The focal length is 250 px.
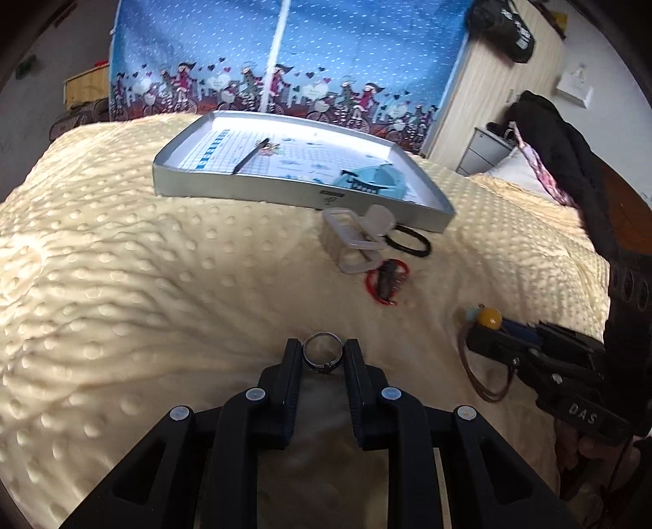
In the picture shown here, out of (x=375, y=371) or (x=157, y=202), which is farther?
(x=157, y=202)

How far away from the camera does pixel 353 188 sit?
0.932 feet

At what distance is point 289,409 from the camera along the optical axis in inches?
2.97

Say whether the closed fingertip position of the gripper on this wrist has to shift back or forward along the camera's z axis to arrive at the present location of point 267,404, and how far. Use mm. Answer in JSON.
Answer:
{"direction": "back", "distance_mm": 54}

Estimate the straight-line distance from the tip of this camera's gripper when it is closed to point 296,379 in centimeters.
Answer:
4.1

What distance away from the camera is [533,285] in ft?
0.848

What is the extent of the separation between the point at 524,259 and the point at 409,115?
0.937m

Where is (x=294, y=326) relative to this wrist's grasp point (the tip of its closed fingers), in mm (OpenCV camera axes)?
(-16, -10, 15)

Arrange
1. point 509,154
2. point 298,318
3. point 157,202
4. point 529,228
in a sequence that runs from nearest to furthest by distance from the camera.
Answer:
point 298,318, point 157,202, point 529,228, point 509,154

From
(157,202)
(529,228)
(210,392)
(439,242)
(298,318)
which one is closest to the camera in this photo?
(210,392)

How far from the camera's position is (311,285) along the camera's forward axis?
0.174m

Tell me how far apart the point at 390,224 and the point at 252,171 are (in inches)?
7.03

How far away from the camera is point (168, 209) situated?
0.185 metres

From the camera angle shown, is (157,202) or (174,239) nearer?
(174,239)

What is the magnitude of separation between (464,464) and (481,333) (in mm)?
111

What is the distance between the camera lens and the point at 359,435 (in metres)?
0.065

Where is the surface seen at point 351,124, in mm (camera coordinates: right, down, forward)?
(125, -670, 898)

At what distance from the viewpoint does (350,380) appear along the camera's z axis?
0.090 meters

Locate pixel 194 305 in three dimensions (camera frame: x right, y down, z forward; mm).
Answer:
(-79, 14, 140)

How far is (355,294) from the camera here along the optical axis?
0.575 feet

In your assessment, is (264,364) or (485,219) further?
(485,219)

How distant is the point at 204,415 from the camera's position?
0.226 feet

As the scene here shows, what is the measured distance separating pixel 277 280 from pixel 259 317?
0.118 ft

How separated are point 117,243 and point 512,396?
12.22 inches

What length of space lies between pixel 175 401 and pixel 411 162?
1.455ft

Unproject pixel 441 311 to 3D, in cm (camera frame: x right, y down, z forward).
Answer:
(9.7, 2.2, 18.8)

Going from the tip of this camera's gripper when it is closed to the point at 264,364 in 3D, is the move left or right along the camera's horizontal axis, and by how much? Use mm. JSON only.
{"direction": "left", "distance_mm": 27}
